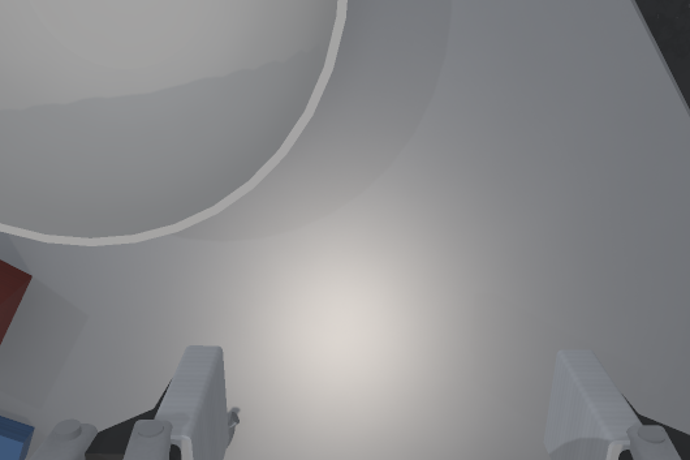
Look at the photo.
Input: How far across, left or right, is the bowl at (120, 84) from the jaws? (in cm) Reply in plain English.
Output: The side-to-side move that centers the gripper on the bowl is 10.2 cm left.
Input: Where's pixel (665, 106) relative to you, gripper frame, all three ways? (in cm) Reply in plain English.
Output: Relative to the jaws and in their own frame, pixel (665, 106) is 12.2 cm right, 4.3 cm up and 15.0 cm forward.
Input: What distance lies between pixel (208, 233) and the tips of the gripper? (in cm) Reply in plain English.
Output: The distance from the fingertips to pixel (208, 233) is 16.7 cm.
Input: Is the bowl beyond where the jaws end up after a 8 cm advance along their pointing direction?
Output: yes
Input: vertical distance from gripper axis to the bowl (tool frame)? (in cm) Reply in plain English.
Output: In tool coordinates, the vertical delta from the gripper's pointing axis to the bowl is 5.2 cm up.
